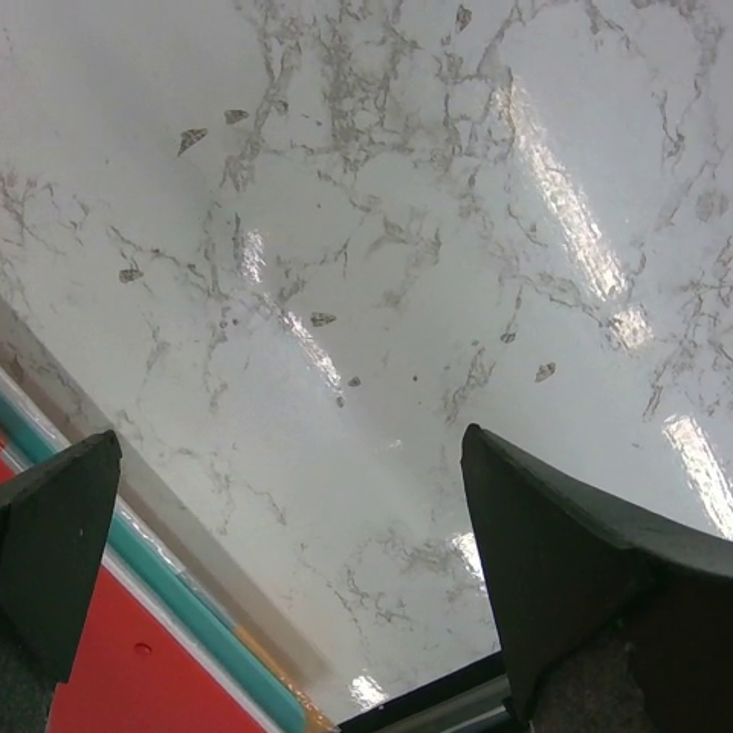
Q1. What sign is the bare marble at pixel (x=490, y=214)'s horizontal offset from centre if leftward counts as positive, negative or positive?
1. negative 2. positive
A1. 1. negative

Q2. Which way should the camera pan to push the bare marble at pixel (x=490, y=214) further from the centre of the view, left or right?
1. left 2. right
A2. 1. left

